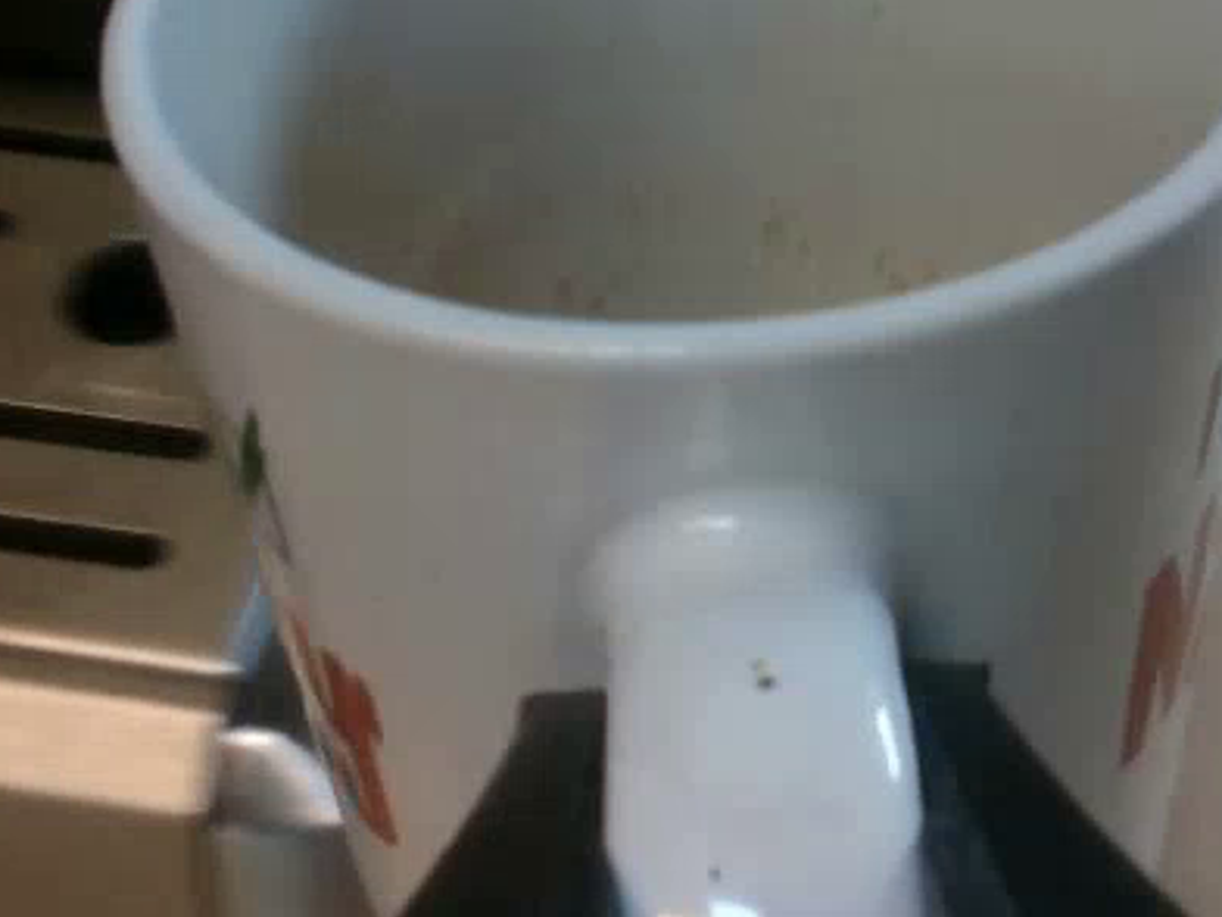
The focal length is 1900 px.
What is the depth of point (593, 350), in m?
0.10
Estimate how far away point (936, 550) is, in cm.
11.8
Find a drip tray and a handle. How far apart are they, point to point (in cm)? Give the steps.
Drip tray: at (10, 753), depth ≈ 20.5 cm
Handle: at (759, 750), depth ≈ 9.5 cm
Offset across the image ≈ 8.1 cm
Depth offset = 20.5 - 9.5 = 11.0 cm
Straight-line distance = sqrt(offset across the image^2 + depth offset^2) = sqrt(8.1^2 + 11.0^2) = 13.7 cm
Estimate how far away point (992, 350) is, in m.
0.11
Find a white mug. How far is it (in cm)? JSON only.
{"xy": [702, 151], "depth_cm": 18.0}
